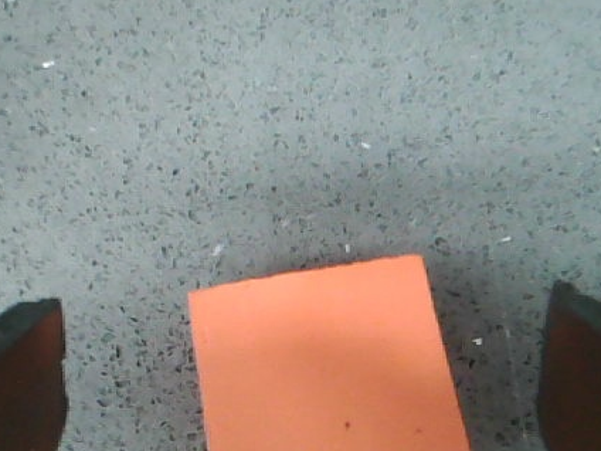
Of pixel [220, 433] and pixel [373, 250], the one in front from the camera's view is pixel [220, 433].
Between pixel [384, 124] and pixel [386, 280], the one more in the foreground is pixel [386, 280].
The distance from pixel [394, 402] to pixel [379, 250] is 8.5 centimetres.
